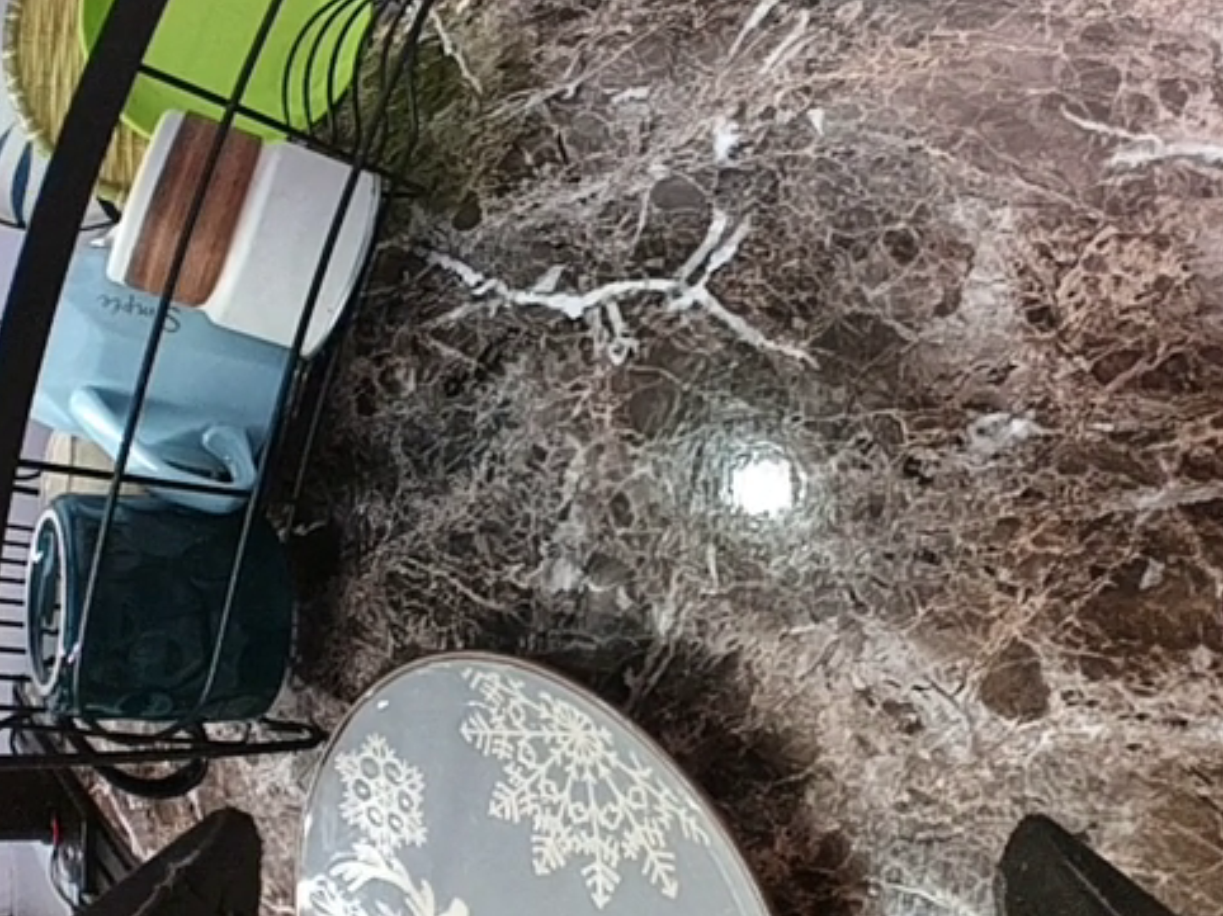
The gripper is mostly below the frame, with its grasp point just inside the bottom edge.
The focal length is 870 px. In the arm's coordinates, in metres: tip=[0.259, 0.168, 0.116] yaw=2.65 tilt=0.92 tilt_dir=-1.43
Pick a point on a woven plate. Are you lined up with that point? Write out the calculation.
Woven plate: pixel (46, 64)
Going straight down, the gripper lands at: (934, 762)
Error right in the picture ~ -0.329 m
Error up in the picture ~ 0.287 m
Picture right, in the arm's axes = (cos(yaw), sin(yaw)) = (cos(2.65), sin(2.65)) = (-0.882, 0.472)
Picture up, in the arm's axes = (-sin(yaw), cos(yaw)) = (-0.472, -0.882)
Move = error right * picture right + error up * picture up = -0.329 * (-0.882, 0.472) + 0.287 * (-0.472, -0.882) = (0.155, -0.408) m
Target = tip + move = (0.259, 0.168) + (0.155, -0.408) = (0.414, -0.240) m
Distance to move = sqrt(0.155**2 + (-0.408)**2) = 0.436 m
Lined up (within 0.02 m)? 0.436 >= 0.02, so no
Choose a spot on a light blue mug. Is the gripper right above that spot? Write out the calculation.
Light blue mug: pixel (214, 376)
Going straight down, the gripper lands at: (934, 762)
Error right in the picture ~ -0.244 m
Error up in the picture ~ 0.127 m
Picture right, in the arm's axes = (cos(yaw), sin(yaw)) = (cos(2.65), sin(2.65)) = (-0.882, 0.472)
Picture up, in the arm's axes = (-sin(yaw), cos(yaw)) = (-0.472, -0.882)
Move = error right * picture right + error up * picture up = -0.244 * (-0.882, 0.472) + 0.127 * (-0.472, -0.882) = (0.155, -0.227) m
Target = tip + move = (0.259, 0.168) + (0.155, -0.227) = (0.414, -0.059) m
Distance to move = sqrt(0.155**2 + (-0.227)**2) = 0.275 m
Lined up (within 0.02 m)? 0.275 >= 0.02, so no
